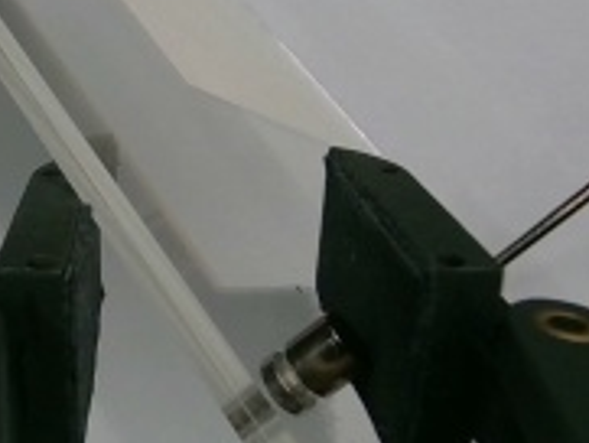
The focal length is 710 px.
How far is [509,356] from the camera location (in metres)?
0.076

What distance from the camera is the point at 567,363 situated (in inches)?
2.82

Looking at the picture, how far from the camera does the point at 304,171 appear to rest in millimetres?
302

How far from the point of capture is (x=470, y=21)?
0.383 m

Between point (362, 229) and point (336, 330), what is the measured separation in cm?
1.6

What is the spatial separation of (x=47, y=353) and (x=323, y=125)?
25.3 cm

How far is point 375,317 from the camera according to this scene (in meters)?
0.090

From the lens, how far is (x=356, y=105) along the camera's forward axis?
0.330 m

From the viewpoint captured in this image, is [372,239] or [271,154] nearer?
[372,239]

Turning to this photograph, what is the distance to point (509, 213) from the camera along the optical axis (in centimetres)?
32.6

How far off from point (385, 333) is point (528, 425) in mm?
21

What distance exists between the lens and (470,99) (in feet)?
1.161

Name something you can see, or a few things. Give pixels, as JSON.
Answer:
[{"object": "small bolt", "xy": [297, 369]}]

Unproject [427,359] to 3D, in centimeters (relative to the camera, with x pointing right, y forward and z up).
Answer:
(1.4, 8.2, -1.5)

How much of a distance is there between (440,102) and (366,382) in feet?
0.890

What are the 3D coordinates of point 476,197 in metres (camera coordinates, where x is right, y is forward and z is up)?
(0.076, 0.325, 0.011)

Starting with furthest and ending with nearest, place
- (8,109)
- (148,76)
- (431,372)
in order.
(148,76) > (8,109) > (431,372)

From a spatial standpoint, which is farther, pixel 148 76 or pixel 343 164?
pixel 148 76
